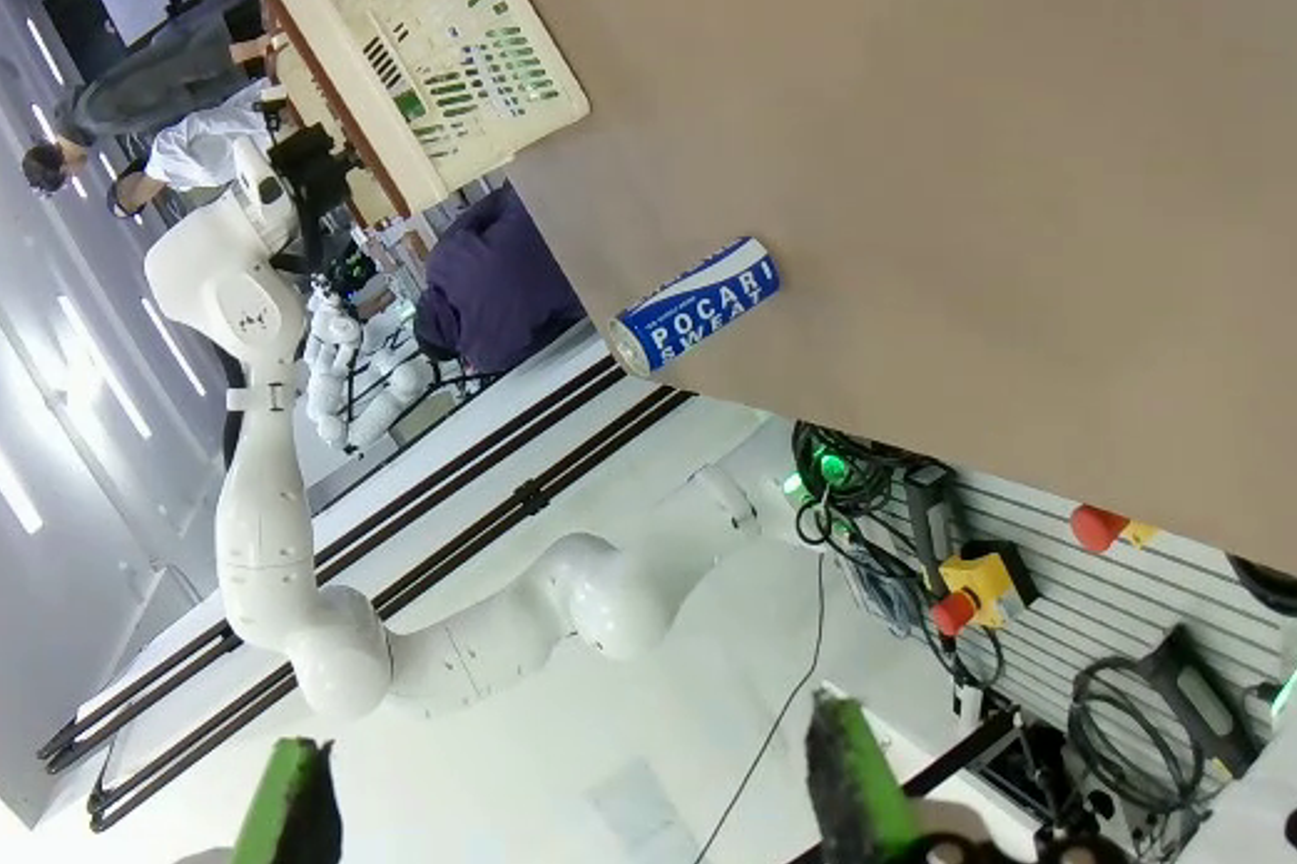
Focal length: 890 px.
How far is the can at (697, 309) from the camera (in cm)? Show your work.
Actual size ≈ 4.7 cm
Opposite edges: (678, 279), (711, 332)
Size in pixels = sqrt((711 - 678)^2 + (332 - 279)^2) = 62 px
Depth = focal length * actual size / size in pixels = 890 * 4.7 / 62 = 67.5 cm
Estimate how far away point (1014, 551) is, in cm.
86.1
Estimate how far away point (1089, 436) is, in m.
0.454
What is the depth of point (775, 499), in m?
1.093
